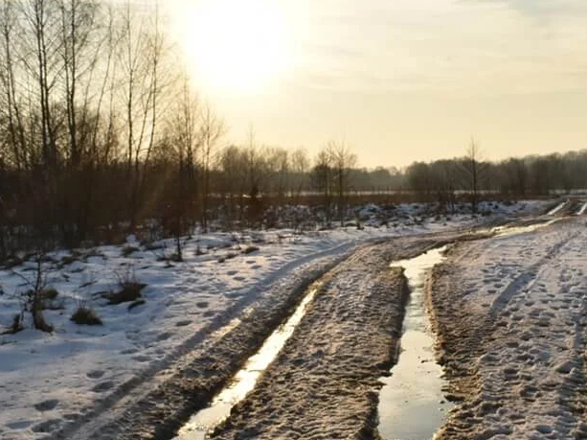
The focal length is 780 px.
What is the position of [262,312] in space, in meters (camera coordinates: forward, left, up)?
(12.66, 0.48, -1.51)

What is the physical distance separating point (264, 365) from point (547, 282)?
7.40m

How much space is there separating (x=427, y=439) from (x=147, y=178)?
102 feet

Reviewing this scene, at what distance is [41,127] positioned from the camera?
102 ft

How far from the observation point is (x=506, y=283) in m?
14.6

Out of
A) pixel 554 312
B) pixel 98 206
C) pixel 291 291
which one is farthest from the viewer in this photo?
pixel 98 206

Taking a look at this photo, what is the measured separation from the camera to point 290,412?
741 centimetres

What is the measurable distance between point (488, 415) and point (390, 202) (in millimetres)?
48648

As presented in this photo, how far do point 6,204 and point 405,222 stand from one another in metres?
18.1

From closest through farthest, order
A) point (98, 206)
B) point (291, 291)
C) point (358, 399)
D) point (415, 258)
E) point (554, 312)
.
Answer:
point (358, 399)
point (554, 312)
point (291, 291)
point (415, 258)
point (98, 206)

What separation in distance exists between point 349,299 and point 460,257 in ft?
23.1

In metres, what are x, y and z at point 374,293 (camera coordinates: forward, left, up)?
(14.29, -1.51, -1.36)

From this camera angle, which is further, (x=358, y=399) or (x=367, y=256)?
(x=367, y=256)

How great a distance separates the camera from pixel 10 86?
34156mm

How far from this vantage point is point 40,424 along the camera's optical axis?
713cm

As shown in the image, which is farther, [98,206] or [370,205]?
[370,205]

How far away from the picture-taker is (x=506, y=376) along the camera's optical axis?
327 inches

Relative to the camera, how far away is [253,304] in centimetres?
1334

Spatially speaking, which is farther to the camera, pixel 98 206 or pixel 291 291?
pixel 98 206

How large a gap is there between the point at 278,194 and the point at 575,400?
4795 cm

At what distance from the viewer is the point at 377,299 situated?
13.7 metres

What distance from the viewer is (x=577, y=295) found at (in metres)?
13.0

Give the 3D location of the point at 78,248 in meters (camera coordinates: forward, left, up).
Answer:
(24.10, 6.41, -0.90)
